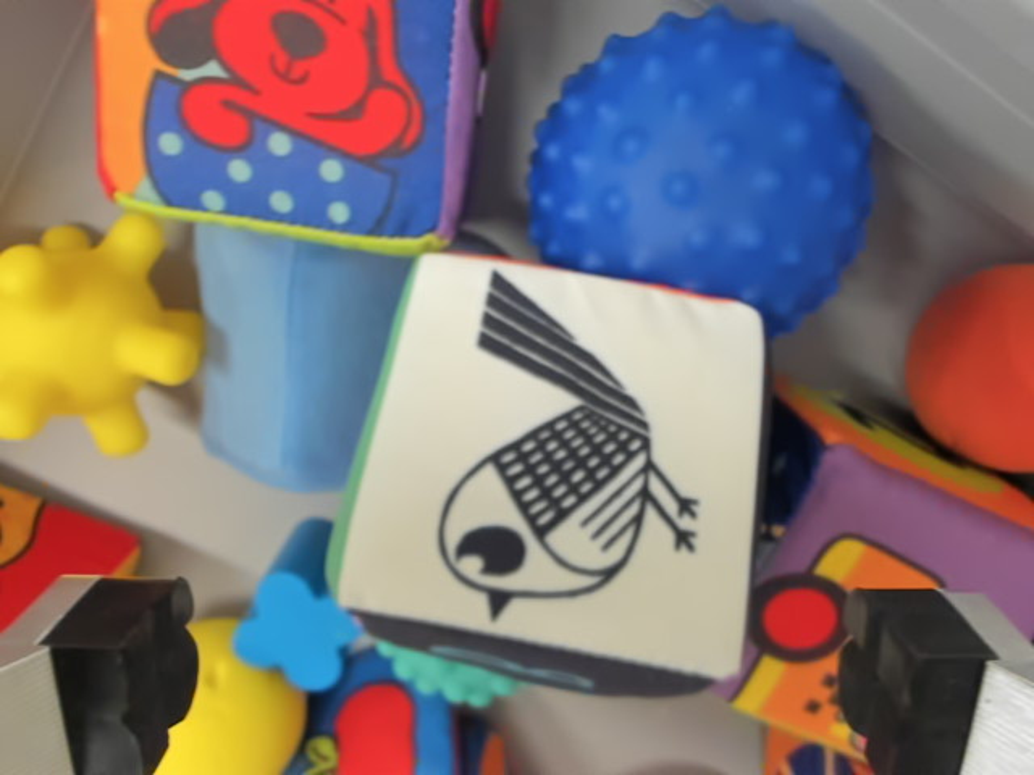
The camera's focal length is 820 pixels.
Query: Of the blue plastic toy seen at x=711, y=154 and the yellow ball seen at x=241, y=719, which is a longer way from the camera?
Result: The yellow ball.
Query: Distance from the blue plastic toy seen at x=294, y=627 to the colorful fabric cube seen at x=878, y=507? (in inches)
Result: 7.0 inches.
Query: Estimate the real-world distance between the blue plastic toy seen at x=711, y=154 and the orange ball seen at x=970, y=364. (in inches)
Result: 4.1 inches.
